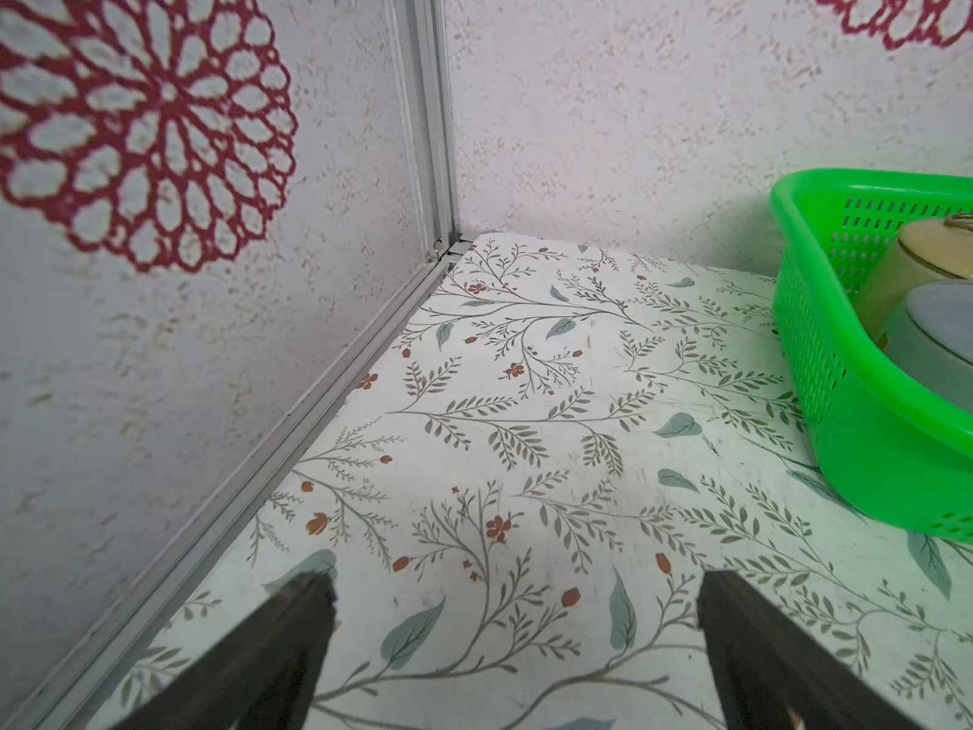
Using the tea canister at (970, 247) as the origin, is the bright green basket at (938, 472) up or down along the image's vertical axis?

down

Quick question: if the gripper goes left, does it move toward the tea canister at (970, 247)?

no

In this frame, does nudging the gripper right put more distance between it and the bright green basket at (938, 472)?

no

